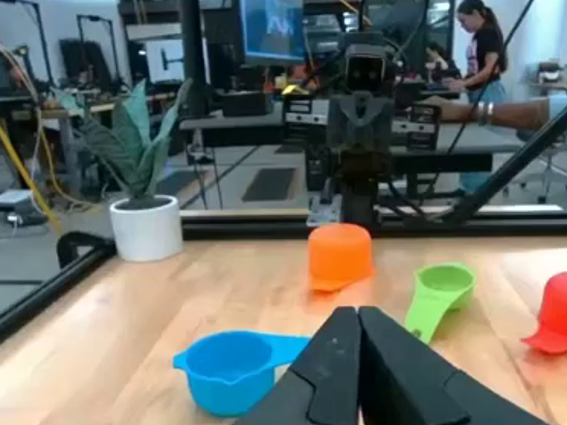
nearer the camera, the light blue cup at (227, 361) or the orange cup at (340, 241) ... The light blue cup.
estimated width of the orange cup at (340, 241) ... 8 centimeters.
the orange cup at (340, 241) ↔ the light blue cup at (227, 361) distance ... 23 centimeters.
